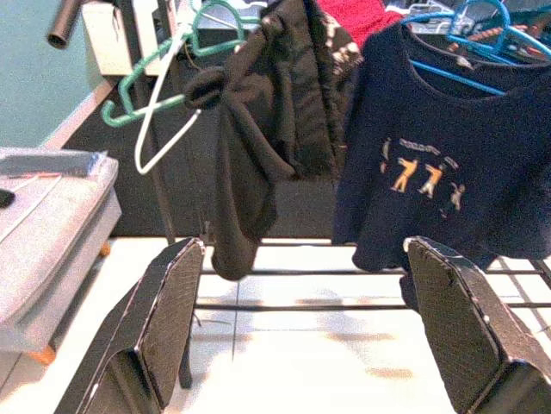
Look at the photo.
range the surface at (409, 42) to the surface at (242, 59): 24.4cm.
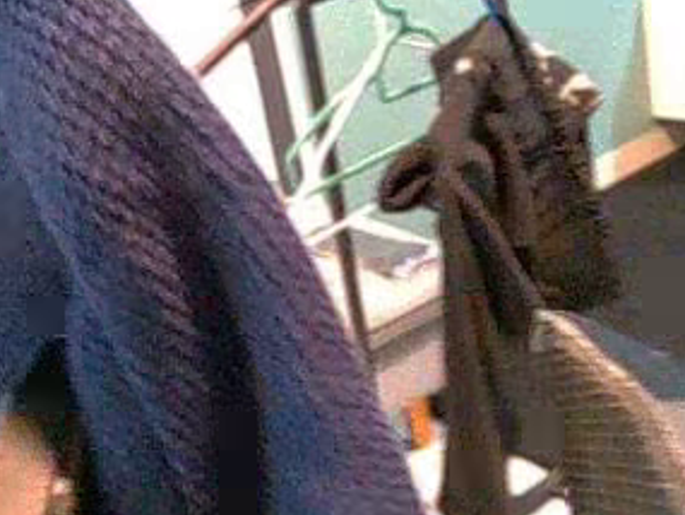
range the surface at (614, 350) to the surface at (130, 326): 4.6cm.
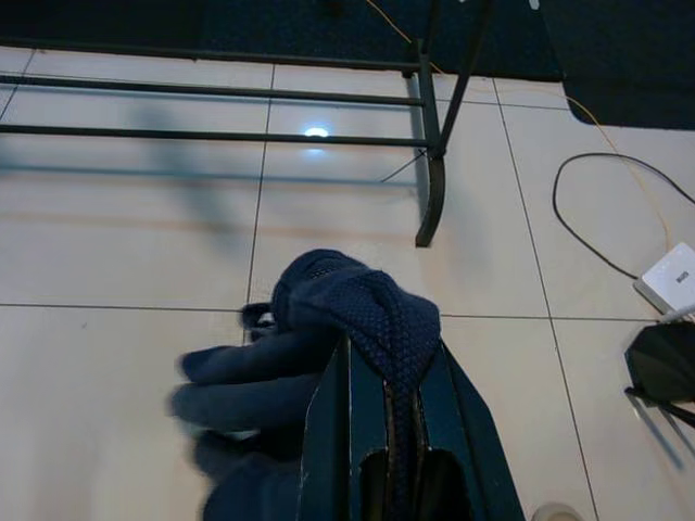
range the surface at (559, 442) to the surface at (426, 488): 79.6cm.
